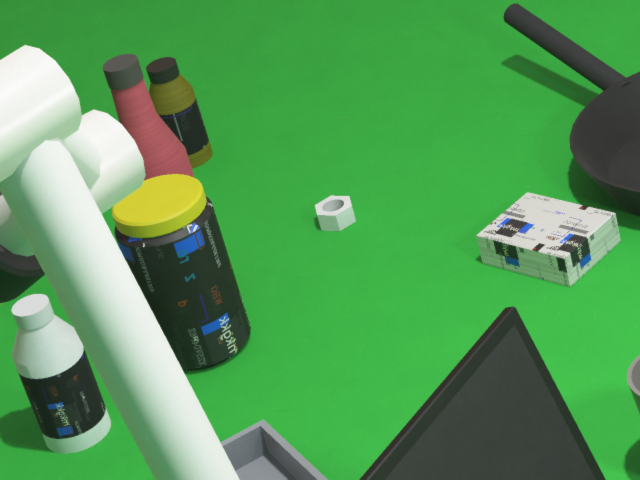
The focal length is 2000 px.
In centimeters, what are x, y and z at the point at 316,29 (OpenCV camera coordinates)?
(-0.4, -22.7, 215.4)

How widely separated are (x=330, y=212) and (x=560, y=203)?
0.219 meters

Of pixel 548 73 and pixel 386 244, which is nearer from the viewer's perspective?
pixel 386 244

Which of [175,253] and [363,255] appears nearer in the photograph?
[175,253]

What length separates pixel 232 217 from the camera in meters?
1.851

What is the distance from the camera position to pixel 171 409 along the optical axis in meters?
1.108

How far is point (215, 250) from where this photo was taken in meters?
1.607

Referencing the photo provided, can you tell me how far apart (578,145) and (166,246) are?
0.388m

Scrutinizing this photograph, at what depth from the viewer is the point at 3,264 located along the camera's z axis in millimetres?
1209

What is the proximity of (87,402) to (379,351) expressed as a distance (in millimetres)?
237

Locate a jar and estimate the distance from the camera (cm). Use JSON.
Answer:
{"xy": [183, 269], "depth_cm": 159.2}

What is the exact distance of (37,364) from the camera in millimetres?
1547

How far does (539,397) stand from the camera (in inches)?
50.56

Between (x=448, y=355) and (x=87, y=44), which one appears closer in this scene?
(x=448, y=355)

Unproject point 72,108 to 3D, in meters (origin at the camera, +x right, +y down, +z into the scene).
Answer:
(-0.132, -0.070, 1.066)

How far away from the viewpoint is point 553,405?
129.3 centimetres

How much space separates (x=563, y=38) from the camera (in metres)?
1.860

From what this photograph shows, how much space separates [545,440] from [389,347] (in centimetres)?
34.1
